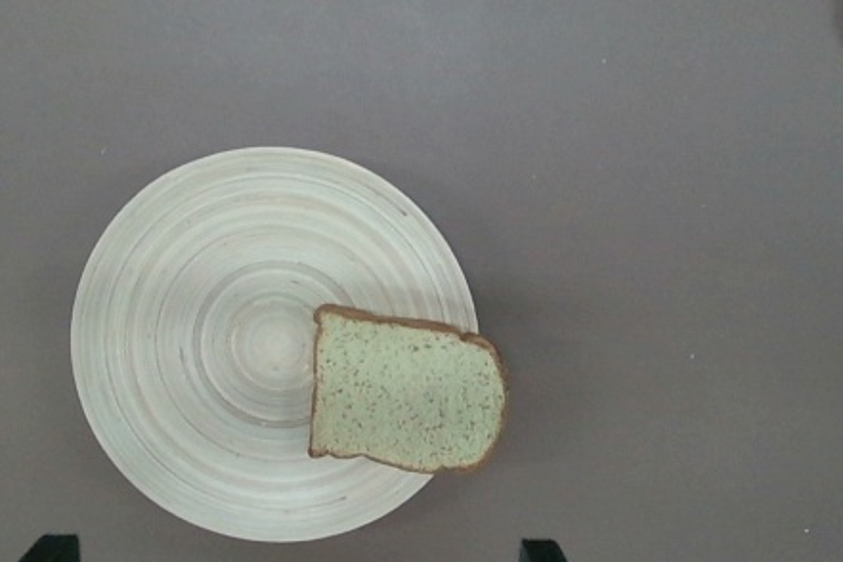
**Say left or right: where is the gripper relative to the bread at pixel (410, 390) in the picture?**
left

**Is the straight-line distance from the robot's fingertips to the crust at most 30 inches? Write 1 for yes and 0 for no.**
1

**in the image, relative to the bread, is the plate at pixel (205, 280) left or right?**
left

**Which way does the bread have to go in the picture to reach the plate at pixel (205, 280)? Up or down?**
up

